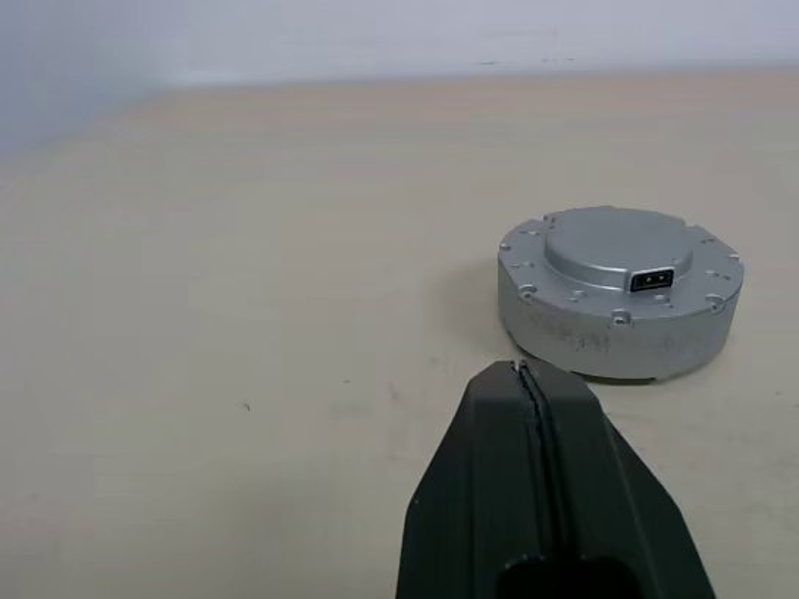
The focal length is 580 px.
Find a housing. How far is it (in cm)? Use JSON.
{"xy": [617, 335], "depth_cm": 18.5}
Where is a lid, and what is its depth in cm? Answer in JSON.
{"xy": [595, 244], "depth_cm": 20.7}
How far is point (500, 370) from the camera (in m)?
0.09
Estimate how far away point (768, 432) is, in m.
0.17
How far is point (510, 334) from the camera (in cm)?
22.3
